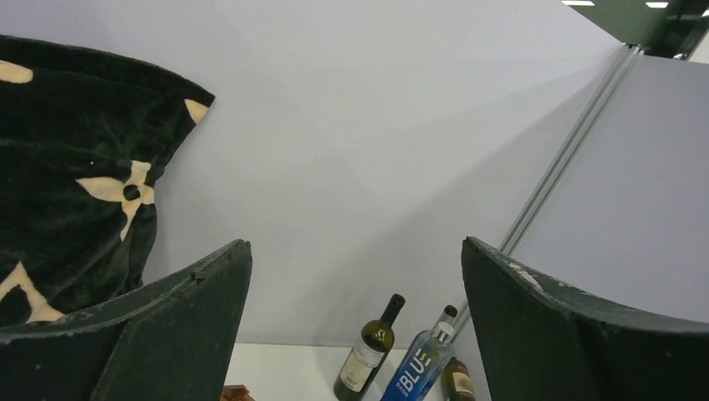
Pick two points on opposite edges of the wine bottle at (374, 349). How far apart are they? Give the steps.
Physical span ≈ 7.0 cm
Edges: (356, 340), (386, 356)
Span in the image = √((386 - 356)² + (356 - 340)²) = 34 px
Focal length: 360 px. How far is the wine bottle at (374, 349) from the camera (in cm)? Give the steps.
Depth = focal length × physical span / span in the image = 360 × 7.0 / 34 = 74.1 cm
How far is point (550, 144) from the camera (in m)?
0.88
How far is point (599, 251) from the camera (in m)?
0.78
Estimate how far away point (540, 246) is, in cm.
91.0
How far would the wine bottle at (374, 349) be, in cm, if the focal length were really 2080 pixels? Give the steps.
Depth = focal length × physical span / span in the image = 2080 × 7.0 / 34 = 428.2 cm
